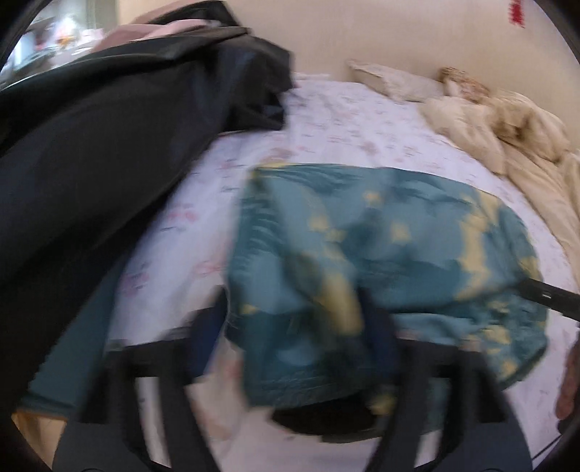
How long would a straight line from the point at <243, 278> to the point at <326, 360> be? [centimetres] 5.4 centimetres
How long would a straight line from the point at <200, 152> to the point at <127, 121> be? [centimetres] 15.6 centimetres
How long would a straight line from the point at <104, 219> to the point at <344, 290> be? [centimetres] 20.8 centimetres
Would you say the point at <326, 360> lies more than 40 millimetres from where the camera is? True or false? true
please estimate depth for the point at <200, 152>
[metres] 0.322 metres
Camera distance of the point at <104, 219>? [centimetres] 15.2 centimetres
